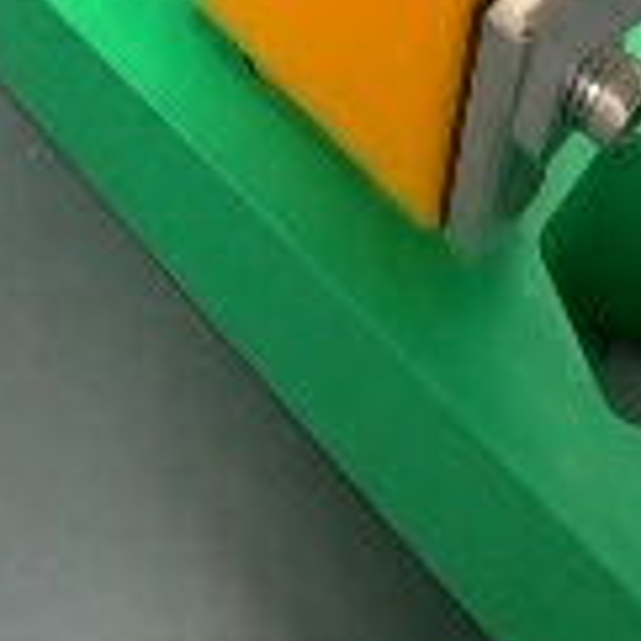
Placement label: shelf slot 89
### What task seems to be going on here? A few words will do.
Unclear; no task is evident

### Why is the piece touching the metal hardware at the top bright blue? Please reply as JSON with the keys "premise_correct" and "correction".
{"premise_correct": false, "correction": "The piece beside the metal hardware at the top is orange, not blue."}

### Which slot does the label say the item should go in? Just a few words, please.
Shelf slot 89

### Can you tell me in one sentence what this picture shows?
It is a blurry close-up of a thick green part with a cutout, next to an orange piece and some grey metal hardware, over a plain grey surface.

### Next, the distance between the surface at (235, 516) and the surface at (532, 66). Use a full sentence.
The 3D distance between the surface at (235, 516) and the surface at (532, 66) comes to 10.1 centimeters.

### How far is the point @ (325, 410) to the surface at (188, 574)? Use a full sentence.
Going straight from the point @ (325, 410) to the surface at (188, 574) covers 3.8 centimeters.

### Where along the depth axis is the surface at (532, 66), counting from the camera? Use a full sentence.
The surface at (532, 66) is at a depth of 11.2 centimeters.

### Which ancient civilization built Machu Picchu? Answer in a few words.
The Inca

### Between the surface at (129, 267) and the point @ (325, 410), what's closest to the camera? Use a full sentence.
Of the two, the surface at (129, 267) and the point @ (325, 410), the one nearest the camera is the point @ (325, 410).

